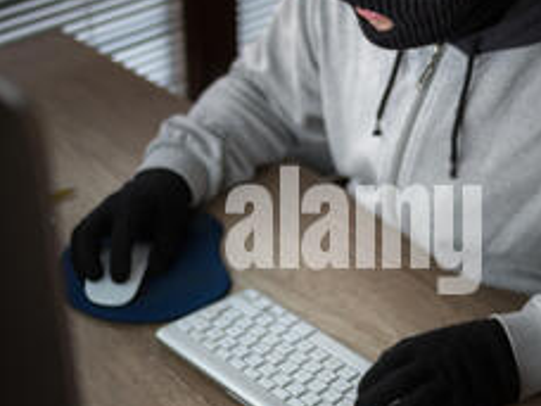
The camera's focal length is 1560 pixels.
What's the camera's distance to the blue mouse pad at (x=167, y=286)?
1.66 m

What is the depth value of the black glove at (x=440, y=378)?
1.47 m

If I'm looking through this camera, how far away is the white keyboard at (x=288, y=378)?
1.53 m

